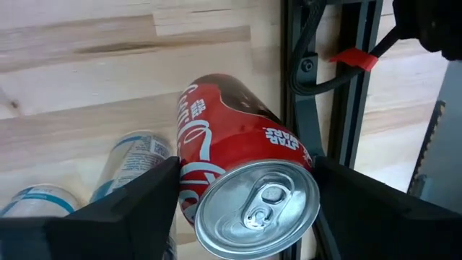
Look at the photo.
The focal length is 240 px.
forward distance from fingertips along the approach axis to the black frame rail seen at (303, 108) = 8.6 cm
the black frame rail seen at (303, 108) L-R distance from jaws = right: 4.9 cm
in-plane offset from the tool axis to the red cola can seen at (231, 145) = left: 1.0 cm / up: 1.8 cm
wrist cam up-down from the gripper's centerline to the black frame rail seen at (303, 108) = up: 0.4 cm
